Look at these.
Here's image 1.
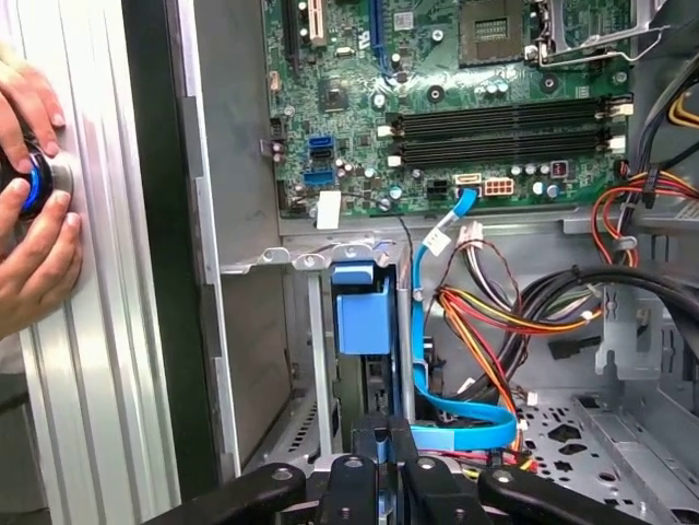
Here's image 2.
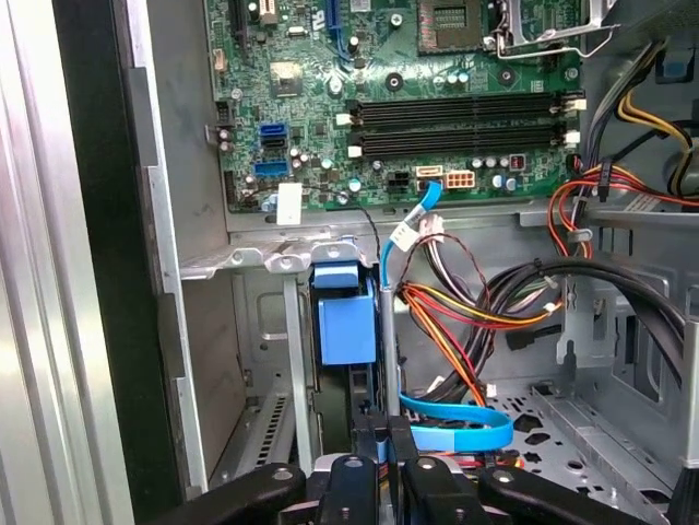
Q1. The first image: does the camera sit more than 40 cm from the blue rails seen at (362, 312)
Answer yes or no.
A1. no

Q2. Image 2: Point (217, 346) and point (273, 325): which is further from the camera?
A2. point (273, 325)

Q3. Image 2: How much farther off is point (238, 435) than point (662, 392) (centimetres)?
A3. 4.7 cm

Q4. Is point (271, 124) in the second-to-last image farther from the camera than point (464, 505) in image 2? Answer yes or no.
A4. yes

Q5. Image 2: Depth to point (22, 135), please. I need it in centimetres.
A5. 30.8 cm

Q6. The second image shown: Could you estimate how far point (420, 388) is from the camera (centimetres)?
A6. 33.3 cm

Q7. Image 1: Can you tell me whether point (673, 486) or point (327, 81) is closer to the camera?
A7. point (673, 486)

